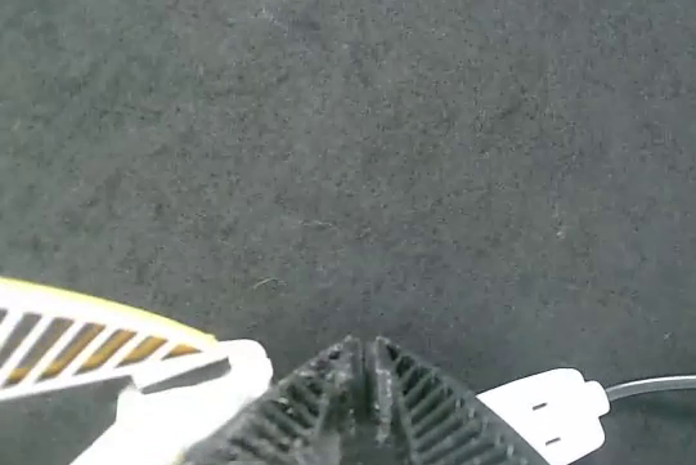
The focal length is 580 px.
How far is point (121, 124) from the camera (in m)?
0.216
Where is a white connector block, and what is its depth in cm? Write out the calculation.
Position in the image: (553, 407)
Endpoints: (524, 377), (599, 446)
Size in the image = √((599 - 524)² + (446 - 377)²) = 102 px
True size ≈ 3.4 cm
Depth = focal length · true size / size in the image = 580 · 3.4 / 102 = 19.3 cm
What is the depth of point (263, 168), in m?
0.218
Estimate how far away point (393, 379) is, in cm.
11.4
